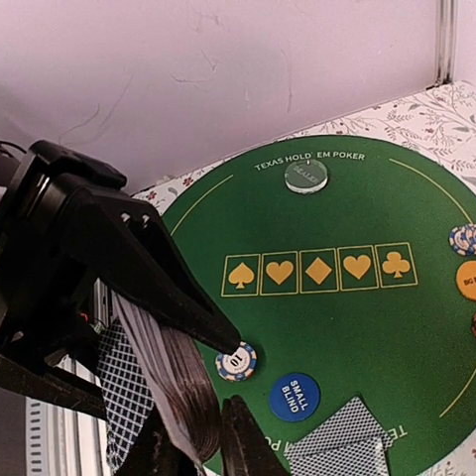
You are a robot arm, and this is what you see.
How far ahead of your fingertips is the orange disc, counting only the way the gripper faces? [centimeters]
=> 16.9
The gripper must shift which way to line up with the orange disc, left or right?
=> right
